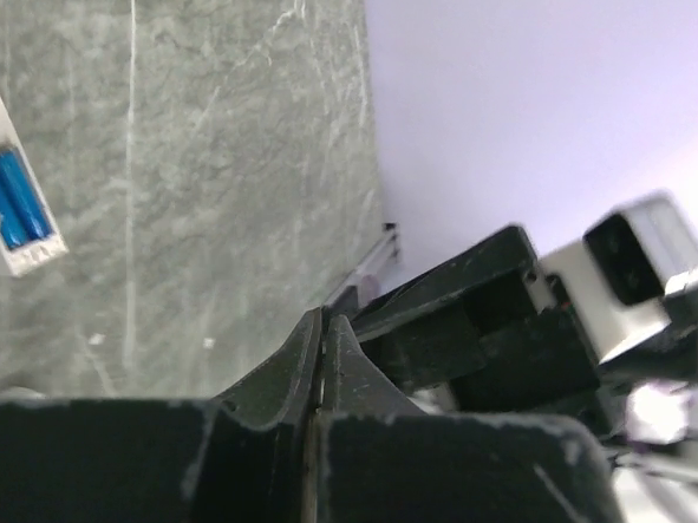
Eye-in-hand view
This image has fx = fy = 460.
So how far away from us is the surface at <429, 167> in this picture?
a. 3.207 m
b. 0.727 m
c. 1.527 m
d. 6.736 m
b.
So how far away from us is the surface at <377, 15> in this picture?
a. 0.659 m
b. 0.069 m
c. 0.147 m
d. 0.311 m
a.
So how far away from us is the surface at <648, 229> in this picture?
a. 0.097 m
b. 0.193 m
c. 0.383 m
b.
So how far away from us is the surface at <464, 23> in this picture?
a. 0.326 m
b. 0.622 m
b.
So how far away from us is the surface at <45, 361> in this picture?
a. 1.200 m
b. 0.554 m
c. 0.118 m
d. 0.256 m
d.
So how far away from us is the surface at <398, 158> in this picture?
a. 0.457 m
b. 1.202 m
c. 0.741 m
c.
